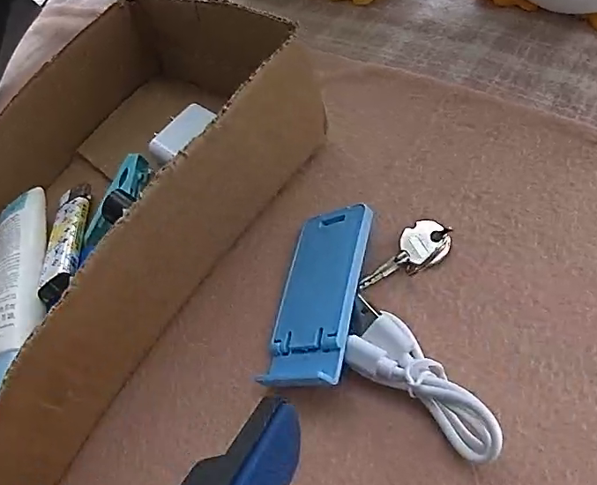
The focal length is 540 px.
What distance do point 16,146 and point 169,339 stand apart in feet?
0.55

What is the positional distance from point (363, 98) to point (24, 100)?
0.671ft

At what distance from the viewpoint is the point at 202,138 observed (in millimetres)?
199

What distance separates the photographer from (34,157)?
0.31 m

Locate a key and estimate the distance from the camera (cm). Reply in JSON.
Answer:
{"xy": [423, 246], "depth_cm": 21.4}

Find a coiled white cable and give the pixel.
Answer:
(432, 387)

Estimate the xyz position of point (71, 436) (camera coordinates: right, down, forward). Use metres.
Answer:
(-0.102, 0.078, 0.210)

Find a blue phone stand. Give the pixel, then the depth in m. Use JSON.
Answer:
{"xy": [317, 308], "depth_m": 0.204}

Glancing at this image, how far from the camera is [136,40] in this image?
0.33 metres

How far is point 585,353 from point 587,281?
0.03m

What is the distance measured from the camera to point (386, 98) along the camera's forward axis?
10.76 inches

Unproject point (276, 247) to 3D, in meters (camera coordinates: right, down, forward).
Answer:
(-0.010, 0.002, 0.242)

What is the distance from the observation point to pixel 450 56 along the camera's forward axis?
11.11 inches

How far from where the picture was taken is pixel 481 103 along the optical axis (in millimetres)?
252

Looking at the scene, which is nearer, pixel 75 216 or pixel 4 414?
pixel 4 414

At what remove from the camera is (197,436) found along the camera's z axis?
20.6 cm

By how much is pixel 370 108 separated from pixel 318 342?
0.13 meters

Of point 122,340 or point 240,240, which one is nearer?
point 122,340

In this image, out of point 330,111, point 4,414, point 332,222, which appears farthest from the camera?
point 330,111

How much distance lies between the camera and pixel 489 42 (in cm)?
28.0
